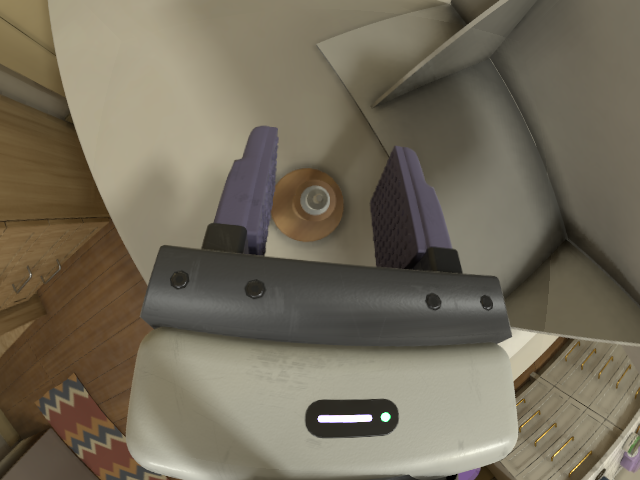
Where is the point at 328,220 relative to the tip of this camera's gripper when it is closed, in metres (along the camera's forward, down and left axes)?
(0.124, 0.015, -0.003)

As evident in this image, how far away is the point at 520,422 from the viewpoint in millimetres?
1063

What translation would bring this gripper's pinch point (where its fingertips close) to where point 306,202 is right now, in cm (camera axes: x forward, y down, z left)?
(4.4, 1.0, 1.2)

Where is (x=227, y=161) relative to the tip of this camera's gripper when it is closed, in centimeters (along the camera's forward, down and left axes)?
(11.8, -3.8, 8.6)

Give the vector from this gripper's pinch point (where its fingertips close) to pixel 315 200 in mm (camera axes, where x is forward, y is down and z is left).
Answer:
(29, 11, 7)

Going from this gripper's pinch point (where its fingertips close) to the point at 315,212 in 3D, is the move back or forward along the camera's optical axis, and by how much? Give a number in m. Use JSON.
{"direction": "forward", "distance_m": 0.051}

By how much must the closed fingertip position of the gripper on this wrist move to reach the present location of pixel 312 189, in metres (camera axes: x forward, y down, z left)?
(0.049, 0.001, 0.009)

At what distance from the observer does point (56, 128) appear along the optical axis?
2.446 ft

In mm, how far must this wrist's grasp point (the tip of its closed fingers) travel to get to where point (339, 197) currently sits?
125

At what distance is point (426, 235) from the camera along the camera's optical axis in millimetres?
89

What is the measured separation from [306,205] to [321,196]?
23 millimetres

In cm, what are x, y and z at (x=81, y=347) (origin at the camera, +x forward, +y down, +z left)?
(102.2, 51.9, 115.1)

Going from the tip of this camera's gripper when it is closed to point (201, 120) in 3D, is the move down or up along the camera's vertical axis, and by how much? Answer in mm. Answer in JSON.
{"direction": "up", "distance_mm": 78}

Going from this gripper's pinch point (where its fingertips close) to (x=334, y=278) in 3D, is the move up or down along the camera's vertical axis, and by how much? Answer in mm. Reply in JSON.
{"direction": "down", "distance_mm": 41}

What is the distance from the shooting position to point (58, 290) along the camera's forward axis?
99.0 cm

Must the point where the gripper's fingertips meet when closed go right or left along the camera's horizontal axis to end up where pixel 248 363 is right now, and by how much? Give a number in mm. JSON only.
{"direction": "left", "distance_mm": 18}

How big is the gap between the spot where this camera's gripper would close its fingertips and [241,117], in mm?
159

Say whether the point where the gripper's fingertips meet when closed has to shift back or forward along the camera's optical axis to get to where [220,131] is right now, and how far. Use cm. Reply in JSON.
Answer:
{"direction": "forward", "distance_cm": 11.5}

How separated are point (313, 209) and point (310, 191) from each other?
12 millimetres
